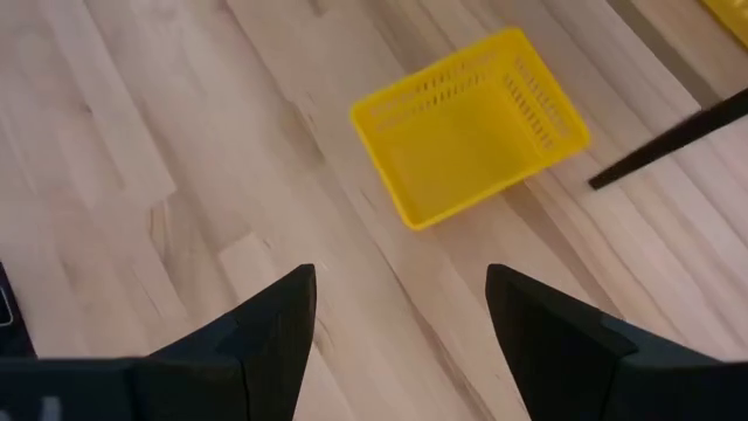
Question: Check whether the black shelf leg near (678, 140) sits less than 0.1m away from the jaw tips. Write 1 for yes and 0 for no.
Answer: 0

